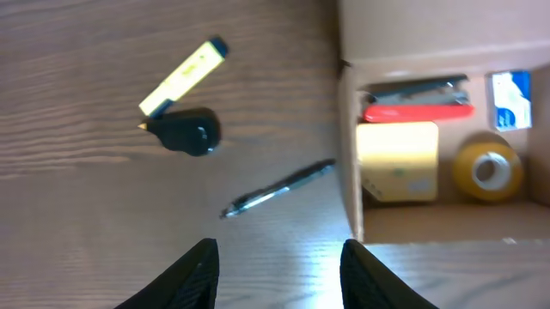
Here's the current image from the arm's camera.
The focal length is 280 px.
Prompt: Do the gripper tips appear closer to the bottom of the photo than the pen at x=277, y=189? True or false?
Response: true

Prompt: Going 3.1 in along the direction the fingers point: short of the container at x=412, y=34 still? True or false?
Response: true

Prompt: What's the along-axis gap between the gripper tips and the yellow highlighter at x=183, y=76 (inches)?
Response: about 9.4 in

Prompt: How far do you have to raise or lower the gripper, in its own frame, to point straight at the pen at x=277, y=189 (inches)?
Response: 4.0 in down

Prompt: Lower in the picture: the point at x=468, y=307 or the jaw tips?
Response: the point at x=468, y=307

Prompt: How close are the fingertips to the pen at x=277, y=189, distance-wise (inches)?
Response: about 8.6 in

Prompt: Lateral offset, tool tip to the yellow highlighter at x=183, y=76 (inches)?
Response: 4.0 in to the left

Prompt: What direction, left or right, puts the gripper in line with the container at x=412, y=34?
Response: right

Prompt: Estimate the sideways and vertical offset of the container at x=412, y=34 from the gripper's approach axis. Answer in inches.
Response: 3.8 in to the right / 2.5 in up

